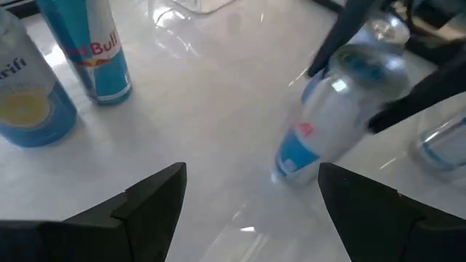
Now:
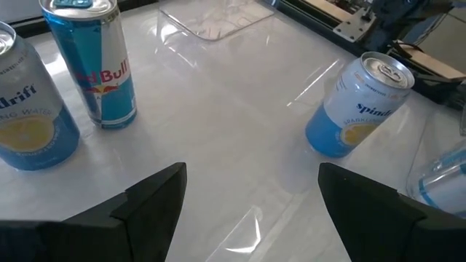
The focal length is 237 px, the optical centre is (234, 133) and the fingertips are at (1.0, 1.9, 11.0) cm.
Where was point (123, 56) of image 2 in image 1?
[111, 26]
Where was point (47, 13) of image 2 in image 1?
out of view
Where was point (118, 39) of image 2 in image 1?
[104, 8]
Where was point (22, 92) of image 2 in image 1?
[13, 65]
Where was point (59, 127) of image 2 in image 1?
[54, 103]
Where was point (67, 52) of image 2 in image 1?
[54, 25]
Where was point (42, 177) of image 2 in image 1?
[41, 155]
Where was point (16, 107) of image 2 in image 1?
[8, 80]
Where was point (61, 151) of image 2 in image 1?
[59, 127]
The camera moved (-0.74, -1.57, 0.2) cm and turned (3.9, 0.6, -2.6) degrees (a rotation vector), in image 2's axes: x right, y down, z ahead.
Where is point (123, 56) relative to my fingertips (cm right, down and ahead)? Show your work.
Match in image 1: (111, 26)
Lens distortion: small
Without the rotation = (111, 26) rotated by (-3.9, -0.6, 2.6) degrees = (116, 39)
Disparity in y = 39 − 56 = -17 px
Pixels from centre = 39 − 133 = -94 px
Depth = (focal length × move down − pixels from centre × move ahead) ÷ disparity = (237 × (-1.57) − (-94) × 0.2) ÷ (-17) = (-372.09 − (-18.8)) ÷ (-17) = -353.29 ÷ (-17) = 20.8 cm
Right of the camera ≈ -9.9 cm
Down from the camera ≈ -6.8 cm
From the fingertips = (right, down, depth) − fingertips = (-9.9, -6.8, 20.8) − (1.0, 1.9, 11.0) = (-10.9, -8.7, 9.8) cm
Would the fingertips close on that exact spot? no
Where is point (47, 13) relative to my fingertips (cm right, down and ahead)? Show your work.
Match in image 1: out of view, so can't triangulate
Estimated depth ≈ 16.8 cm
Right of the camera ≈ -13.5 cm
Down from the camera ≈ -8.6 cm
From the fingertips = (right, down, depth) − fingertips = (-13.5, -8.6, 16.8) − (1.0, 1.9, 11.0) = (-14.5, -10.5, 5.8) cm
Would the fingertips close on that exact spot? no
